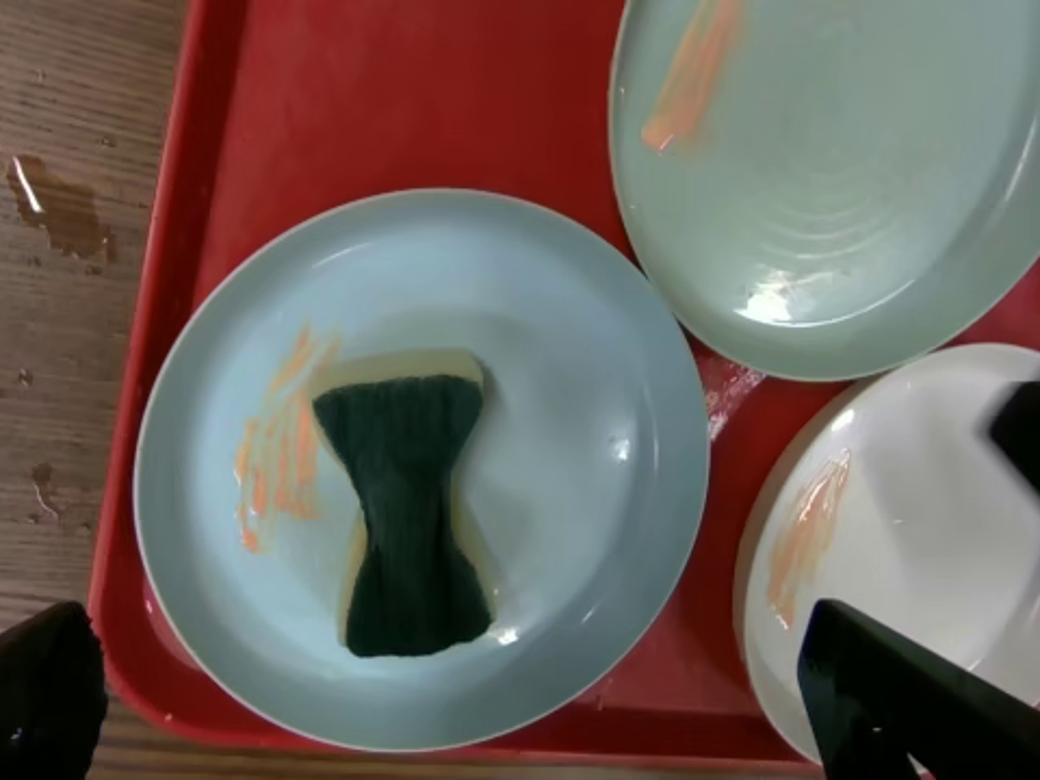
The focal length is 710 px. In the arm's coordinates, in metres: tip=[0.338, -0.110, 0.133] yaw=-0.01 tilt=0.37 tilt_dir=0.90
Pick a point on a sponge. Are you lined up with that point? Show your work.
Sponge: at (395, 401)
Going straight down, the gripper lands at: (356, 443)
Gap right in the image: about 0.012 m
Gap up in the image: about 0.012 m
Image right, in the arm's axes = (cos(yaw), sin(yaw)) = (cos(-0.01), sin(-0.01)) = (1.000, -0.010)
Image up, in the arm's axes = (-sin(yaw), cos(yaw)) = (0.010, 1.000)
Move = gap right * image right + gap up * image up = 0.012 * (1.000, -0.010) + 0.012 * (0.010, 1.000) = (0.012, 0.012) m
Target = tip + move = (0.338, -0.110) + (0.012, 0.012) = (0.350, -0.098) m
Distance to move = sqrt(0.012^2 + 0.012^2) = 0.017 m
Lined up (within 0.02 m)? 0.017 < 0.02, so yes
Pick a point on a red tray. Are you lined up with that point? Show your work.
Red tray: at (356, 98)
Going straight down, the gripper lands at: (356, 443)
Gap right in the image: about 0.003 m
Gap up in the image: about 0.102 m
Image right, in the arm's axes = (cos(yaw), sin(yaw)) = (cos(-0.01), sin(-0.01)) = (1.000, -0.010)
Image up, in the arm's axes = (-sin(yaw), cos(yaw)) = (0.010, 1.000)
Move = gap right * image right + gap up * image up = 0.003 * (1.000, -0.010) + 0.102 * (0.010, 1.000) = (0.004, 0.102) m
Target = tip + move = (0.338, -0.110) + (0.004, 0.102) = (0.342, -0.008) m
Distance to move = sqrt(0.004^2 + 0.102^2) = 0.102 m
Lined up (within 0.02 m)? 0.102 >= 0.02, so no
